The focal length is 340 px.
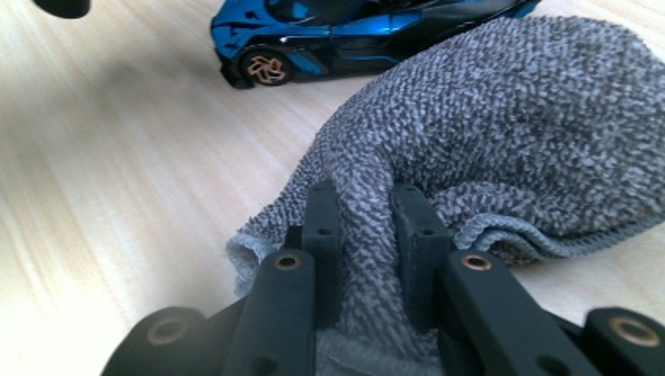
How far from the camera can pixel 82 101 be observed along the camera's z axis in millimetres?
182

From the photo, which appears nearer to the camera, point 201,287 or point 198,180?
point 201,287

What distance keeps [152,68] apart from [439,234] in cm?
18.1

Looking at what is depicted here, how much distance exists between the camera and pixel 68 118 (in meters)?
0.18

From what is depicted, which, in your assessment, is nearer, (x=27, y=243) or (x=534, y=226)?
(x=534, y=226)

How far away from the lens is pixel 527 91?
8.0cm

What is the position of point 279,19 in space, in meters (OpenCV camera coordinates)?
(-0.023, -0.075, 0.151)

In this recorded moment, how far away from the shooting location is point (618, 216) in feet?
0.25

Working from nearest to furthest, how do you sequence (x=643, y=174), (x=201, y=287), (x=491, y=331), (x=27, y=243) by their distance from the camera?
(x=491, y=331)
(x=643, y=174)
(x=201, y=287)
(x=27, y=243)

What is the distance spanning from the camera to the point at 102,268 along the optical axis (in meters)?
0.14

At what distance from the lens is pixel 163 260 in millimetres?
132

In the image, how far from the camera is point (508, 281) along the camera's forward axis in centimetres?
6.1

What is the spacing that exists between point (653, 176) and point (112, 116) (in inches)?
8.24

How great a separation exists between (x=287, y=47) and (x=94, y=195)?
10.8 cm

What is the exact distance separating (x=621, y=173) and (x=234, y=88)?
0.15m

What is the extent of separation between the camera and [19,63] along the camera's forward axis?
0.21m

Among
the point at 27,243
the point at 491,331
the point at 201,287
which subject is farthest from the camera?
the point at 27,243

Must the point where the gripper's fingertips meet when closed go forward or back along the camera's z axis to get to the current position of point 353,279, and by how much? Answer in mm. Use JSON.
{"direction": "back", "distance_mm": 36}

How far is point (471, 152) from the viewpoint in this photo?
3.37 inches

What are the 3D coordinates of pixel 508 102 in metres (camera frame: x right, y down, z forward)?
(0.042, -0.020, 0.081)

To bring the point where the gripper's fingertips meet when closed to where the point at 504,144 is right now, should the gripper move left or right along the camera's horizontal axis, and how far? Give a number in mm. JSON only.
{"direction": "right", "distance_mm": 33}

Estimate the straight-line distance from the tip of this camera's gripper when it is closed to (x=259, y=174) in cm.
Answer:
5.1

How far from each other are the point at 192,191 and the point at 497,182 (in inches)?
4.59

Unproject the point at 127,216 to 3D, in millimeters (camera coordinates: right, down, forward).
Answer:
(-86, 12, 144)

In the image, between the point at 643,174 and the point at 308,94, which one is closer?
the point at 643,174

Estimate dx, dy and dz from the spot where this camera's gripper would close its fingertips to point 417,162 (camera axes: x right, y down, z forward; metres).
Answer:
(0.014, -0.013, -0.024)

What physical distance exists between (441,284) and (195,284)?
94mm
